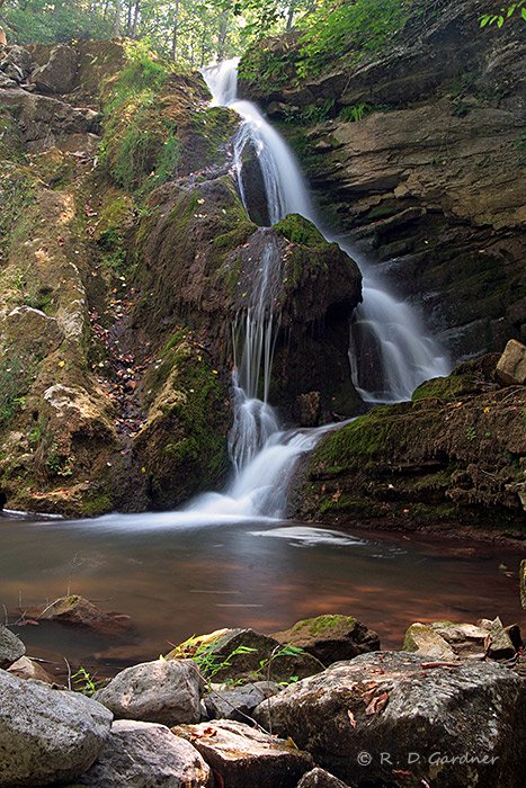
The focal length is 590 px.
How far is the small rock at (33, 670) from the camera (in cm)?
268.7
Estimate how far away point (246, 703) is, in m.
2.348
